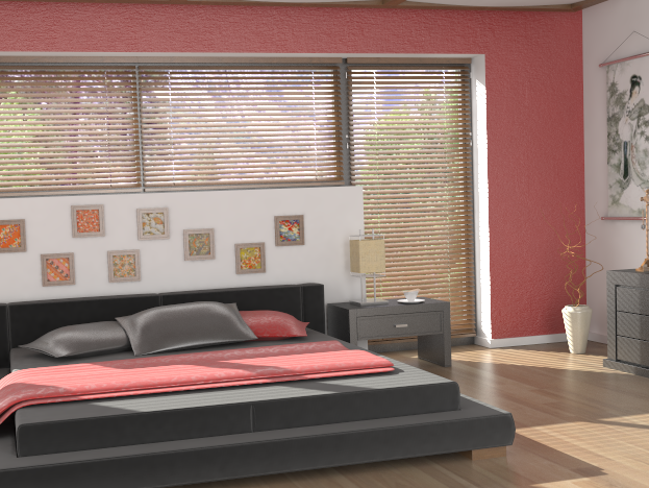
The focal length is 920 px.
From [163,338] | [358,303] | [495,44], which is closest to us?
[163,338]

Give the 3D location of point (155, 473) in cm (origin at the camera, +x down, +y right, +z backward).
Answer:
(86, -63, -341)

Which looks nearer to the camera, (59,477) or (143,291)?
(59,477)

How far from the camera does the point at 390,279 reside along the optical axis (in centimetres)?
670

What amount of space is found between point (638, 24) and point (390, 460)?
388 cm

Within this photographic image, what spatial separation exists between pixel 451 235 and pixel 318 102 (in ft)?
4.64

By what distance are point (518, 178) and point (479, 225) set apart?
0.43 m

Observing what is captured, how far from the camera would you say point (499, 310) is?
6801mm

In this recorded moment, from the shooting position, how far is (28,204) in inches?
219

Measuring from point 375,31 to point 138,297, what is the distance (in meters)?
2.45

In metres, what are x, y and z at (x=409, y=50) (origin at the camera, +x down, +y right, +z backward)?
(-1.34, 0.59, -6.50)

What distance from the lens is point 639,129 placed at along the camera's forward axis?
639 cm

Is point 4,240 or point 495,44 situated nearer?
point 4,240

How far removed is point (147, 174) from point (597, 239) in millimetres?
3285

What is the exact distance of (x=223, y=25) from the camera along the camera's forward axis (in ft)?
19.8

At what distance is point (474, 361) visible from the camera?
625cm

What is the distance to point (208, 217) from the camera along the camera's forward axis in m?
5.95

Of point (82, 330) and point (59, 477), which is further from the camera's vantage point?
point (82, 330)

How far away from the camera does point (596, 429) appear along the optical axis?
438 centimetres

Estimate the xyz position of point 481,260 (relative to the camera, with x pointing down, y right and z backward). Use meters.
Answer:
(0.12, 1.14, -6.86)

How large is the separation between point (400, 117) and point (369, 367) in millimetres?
2875

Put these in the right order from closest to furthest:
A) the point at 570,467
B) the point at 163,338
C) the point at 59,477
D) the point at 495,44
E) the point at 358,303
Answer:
the point at 59,477 → the point at 570,467 → the point at 163,338 → the point at 358,303 → the point at 495,44

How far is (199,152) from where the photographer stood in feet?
20.3
